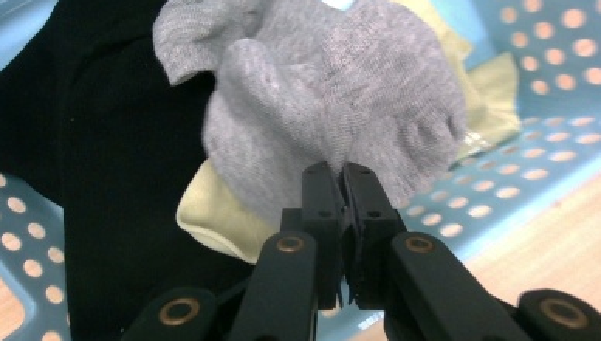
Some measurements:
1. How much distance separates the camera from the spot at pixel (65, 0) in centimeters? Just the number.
16.5
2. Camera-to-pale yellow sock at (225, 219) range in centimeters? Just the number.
18.5
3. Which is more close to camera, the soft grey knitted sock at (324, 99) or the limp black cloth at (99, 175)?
soft grey knitted sock
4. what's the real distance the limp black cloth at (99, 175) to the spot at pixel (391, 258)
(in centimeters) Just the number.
16.0
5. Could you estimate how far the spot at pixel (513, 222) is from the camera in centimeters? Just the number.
12.9
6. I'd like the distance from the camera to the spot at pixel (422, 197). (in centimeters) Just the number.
18.1
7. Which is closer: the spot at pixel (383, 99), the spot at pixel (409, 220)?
spot at pixel (383, 99)
